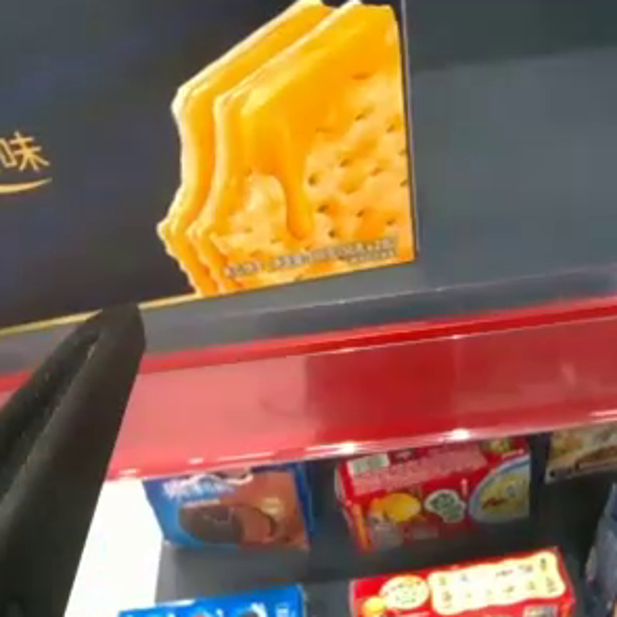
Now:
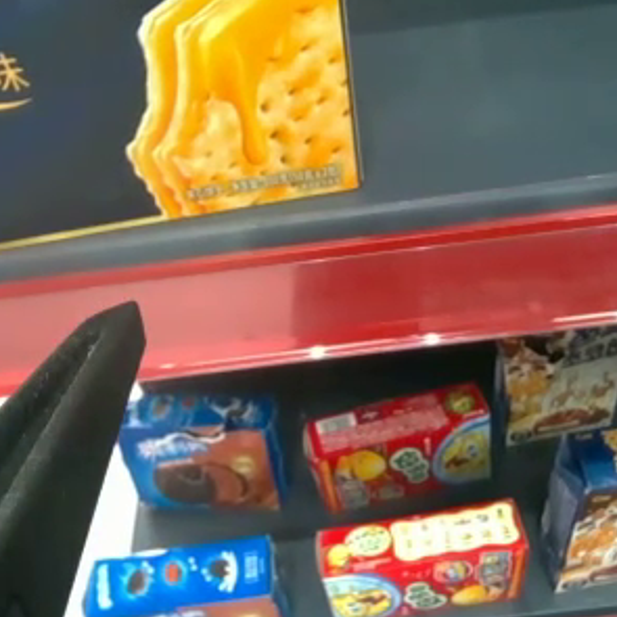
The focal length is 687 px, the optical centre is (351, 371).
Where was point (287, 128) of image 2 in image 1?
[337, 201]
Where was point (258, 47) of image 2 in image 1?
[307, 117]
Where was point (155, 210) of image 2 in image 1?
[189, 288]
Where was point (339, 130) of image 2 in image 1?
[396, 202]
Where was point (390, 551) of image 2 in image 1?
[427, 604]
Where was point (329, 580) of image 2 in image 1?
out of view
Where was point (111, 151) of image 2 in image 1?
[141, 230]
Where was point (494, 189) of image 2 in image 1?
[568, 264]
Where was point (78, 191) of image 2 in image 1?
[103, 271]
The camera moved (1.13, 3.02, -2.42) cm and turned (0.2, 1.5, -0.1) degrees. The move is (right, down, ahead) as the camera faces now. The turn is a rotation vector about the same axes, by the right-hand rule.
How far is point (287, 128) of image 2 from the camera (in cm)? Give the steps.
Same point in image 1: (337, 201)
Lens distortion: small
Corrected for the turn = (337, 201) rotated by (-0.2, -1.5, 0.1) degrees = (319, 203)
Disparity in y = 203 - 128 = 75 px
Pixels from centre = 203 - 371 = -168 px
Depth = (focal length * move down - pixels from centre * move ahead) / disparity = (687 * 3.02 - (-168) * (-2.42)) / 75 = (2074.74 - 406.56) / 75 = 1668.18 / 75 = 22.2 cm
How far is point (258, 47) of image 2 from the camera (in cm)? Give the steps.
Same point in image 1: (307, 117)
Lens distortion: small
Corrected for the turn = (307, 117) rotated by (-0.2, -1.5, 0.1) degrees = (289, 119)
Disparity in y = 119 - 47 = 72 px
Pixels from centre = 119 - 371 = -252 px
Depth = (focal length * move down - pixels from centre * move ahead) / disparity = (687 * 3.02 - (-252) * (-2.42)) / 72 = (2074.74 - 609.84) / 72 = 1464.9 / 72 = 20.3 cm
